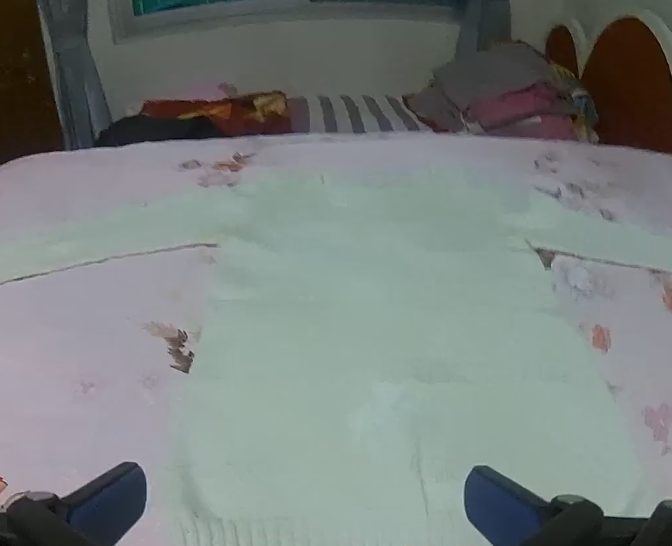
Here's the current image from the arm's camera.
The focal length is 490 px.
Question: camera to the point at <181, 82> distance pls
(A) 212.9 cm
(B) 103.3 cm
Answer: A

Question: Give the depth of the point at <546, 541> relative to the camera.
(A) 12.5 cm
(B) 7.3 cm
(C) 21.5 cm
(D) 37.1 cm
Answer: B

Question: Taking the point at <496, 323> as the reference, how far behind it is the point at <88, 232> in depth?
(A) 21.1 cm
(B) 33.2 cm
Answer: A

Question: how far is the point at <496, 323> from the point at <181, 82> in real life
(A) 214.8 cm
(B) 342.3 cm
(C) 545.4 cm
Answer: A

